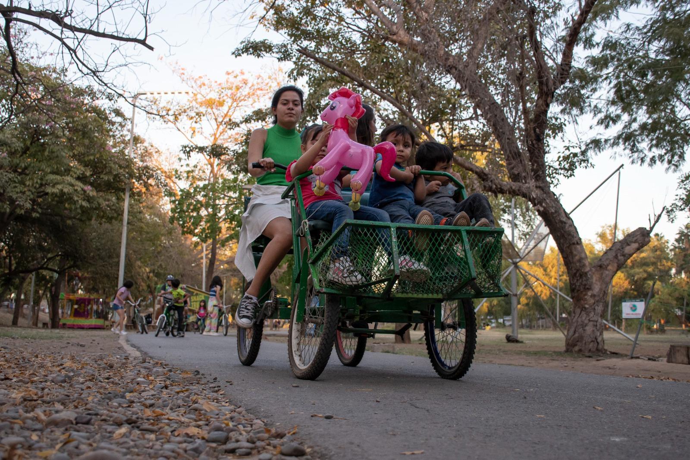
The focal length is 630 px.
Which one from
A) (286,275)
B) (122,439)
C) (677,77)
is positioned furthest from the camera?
(286,275)

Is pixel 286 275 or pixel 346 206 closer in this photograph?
pixel 346 206

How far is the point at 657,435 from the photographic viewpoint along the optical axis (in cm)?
276

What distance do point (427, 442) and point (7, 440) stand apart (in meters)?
1.53

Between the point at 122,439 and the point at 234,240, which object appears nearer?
the point at 122,439

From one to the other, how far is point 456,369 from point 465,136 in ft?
33.6

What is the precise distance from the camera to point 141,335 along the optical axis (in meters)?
18.2

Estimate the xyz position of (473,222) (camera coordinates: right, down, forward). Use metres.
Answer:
(0.97, -0.05, 4.71)

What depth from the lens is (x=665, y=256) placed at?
51781 mm

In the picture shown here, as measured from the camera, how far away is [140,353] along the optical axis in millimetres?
7770

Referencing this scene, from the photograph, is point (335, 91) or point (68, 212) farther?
point (68, 212)

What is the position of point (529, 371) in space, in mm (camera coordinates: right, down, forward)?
(1899, 1451, 6422)

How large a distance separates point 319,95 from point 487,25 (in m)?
6.27

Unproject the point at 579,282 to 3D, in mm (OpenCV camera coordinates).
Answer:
(4373, 976, 11641)

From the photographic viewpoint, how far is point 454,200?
17.6ft

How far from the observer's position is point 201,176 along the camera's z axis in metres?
31.8

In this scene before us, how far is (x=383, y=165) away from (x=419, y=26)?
247 inches

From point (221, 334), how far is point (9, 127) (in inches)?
368

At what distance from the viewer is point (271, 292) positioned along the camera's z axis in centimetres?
550

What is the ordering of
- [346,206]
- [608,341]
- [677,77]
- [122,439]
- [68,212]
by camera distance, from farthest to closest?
1. [68,212]
2. [608,341]
3. [677,77]
4. [346,206]
5. [122,439]

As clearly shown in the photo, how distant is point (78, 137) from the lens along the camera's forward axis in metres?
22.5

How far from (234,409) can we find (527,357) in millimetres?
8534

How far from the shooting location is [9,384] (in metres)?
3.88
